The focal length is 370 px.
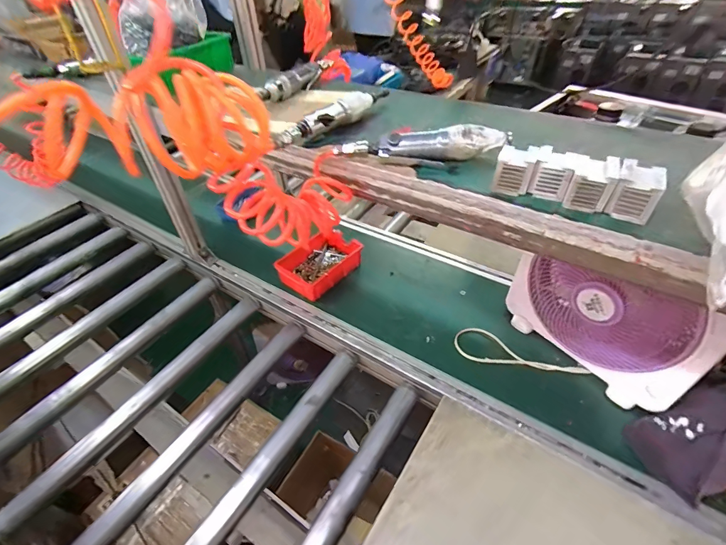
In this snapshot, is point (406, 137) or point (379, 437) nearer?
point (406, 137)

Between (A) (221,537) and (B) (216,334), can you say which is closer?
(A) (221,537)

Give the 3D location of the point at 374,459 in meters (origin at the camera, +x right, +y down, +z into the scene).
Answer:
(0.019, 0.325, 0.637)

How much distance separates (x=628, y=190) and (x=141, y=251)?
43.65 inches

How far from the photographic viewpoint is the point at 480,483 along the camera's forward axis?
0.574 meters

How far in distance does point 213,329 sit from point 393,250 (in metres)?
0.469

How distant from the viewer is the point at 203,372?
1.203 m

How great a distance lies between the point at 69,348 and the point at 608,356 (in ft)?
3.640

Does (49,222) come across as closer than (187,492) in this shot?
No

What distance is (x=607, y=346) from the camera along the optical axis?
65.3cm

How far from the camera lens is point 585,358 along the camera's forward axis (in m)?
0.696

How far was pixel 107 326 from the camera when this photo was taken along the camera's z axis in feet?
2.857

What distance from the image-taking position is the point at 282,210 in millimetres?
507

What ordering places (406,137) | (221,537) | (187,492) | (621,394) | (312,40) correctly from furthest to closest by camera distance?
(312,40) → (187,492) → (621,394) → (221,537) → (406,137)

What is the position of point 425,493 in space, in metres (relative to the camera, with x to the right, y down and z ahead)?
(0.097, 0.345, 0.573)

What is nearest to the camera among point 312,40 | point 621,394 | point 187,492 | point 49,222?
point 621,394

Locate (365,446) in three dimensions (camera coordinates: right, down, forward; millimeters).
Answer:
(3, 304, 642)

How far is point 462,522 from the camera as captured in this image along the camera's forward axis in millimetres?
544

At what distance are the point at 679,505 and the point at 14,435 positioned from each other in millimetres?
1129

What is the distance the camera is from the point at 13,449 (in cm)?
66.8

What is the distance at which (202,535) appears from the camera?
55.4cm

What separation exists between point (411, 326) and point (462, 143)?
0.420 metres

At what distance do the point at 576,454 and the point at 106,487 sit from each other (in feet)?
3.546
